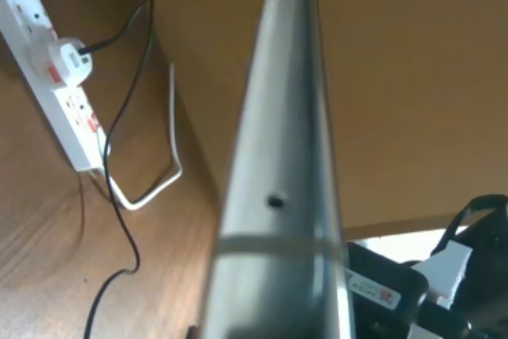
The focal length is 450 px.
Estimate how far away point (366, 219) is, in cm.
100.5
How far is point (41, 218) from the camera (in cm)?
47.0
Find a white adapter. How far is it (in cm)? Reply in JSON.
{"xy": [55, 70], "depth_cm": 46.8}
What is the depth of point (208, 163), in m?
0.985
